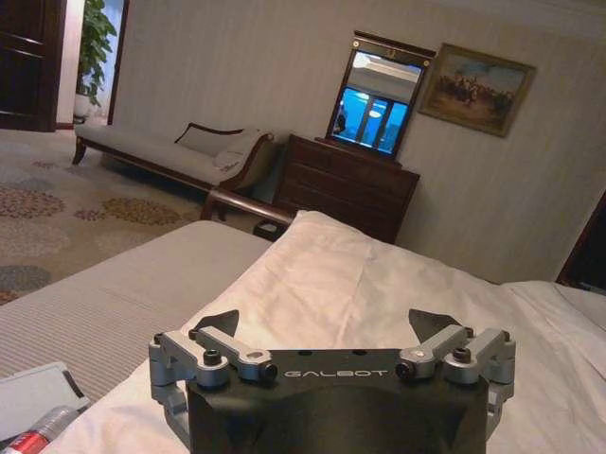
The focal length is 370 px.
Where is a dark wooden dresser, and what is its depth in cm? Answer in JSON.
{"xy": [361, 189], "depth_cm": 317.5}
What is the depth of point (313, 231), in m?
1.585
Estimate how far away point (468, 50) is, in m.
3.215
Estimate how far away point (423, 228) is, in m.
3.645
